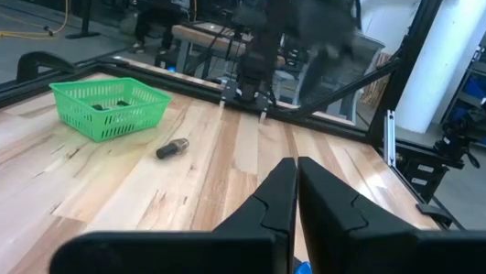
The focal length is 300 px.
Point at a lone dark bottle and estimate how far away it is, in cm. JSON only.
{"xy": [172, 147], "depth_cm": 46.4}
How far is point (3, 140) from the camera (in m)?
0.378
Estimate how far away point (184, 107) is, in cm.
66.8
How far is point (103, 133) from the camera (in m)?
0.436
